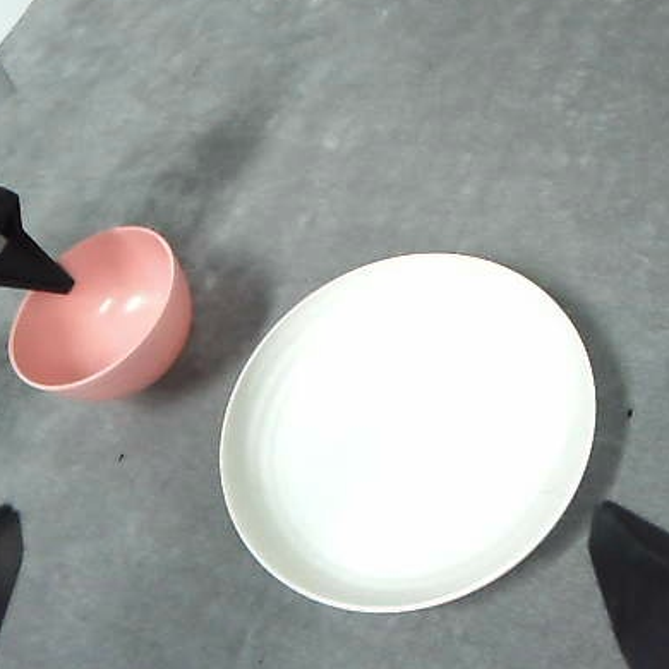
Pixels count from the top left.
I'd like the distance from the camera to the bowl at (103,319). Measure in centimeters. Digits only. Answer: 54.2
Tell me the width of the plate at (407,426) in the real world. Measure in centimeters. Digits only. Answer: 19.8
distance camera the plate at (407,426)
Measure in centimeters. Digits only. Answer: 41.5
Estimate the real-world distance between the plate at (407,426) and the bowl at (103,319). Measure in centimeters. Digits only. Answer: 24.2
